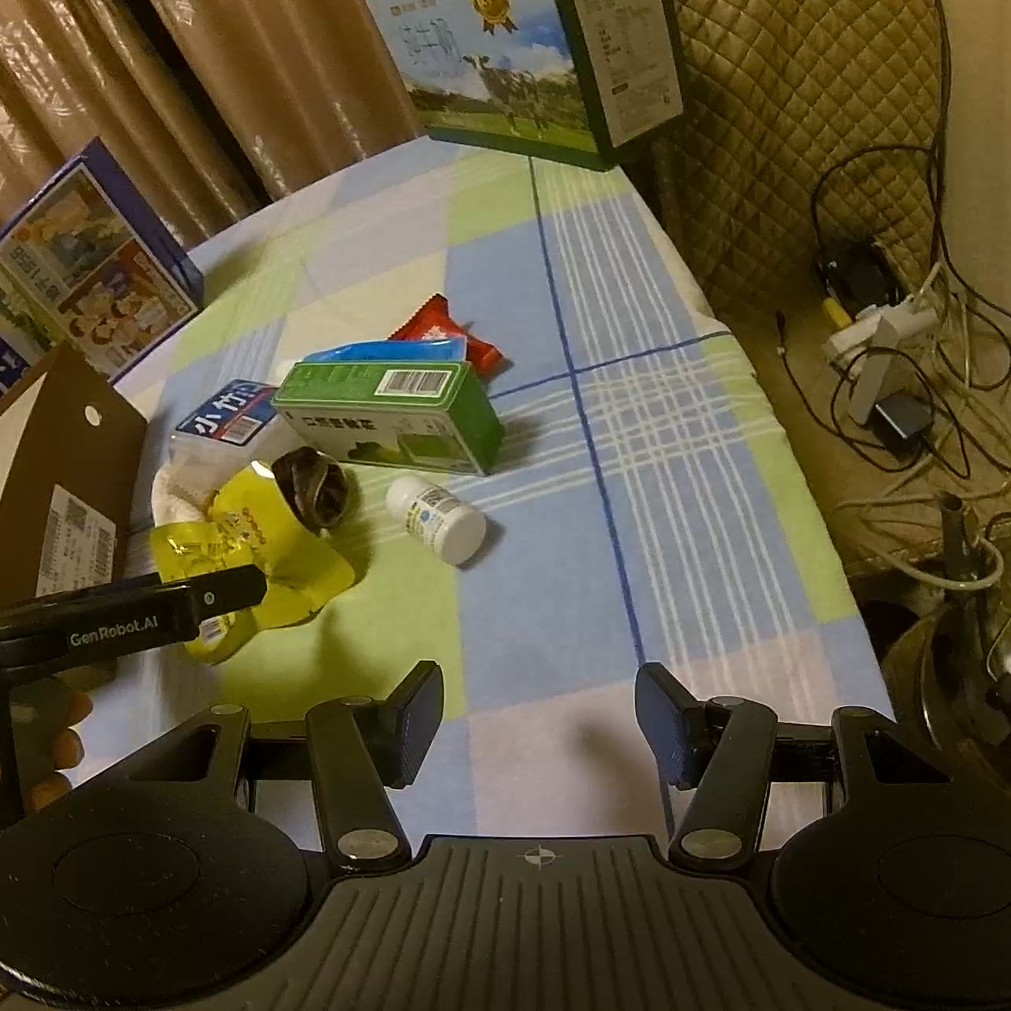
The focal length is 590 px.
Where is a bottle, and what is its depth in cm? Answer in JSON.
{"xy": [442, 521], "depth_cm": 26.1}
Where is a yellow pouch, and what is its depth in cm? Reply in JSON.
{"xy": [250, 525], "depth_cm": 26.4}
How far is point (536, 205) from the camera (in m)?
0.417
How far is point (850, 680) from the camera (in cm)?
20.3
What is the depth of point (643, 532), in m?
0.261
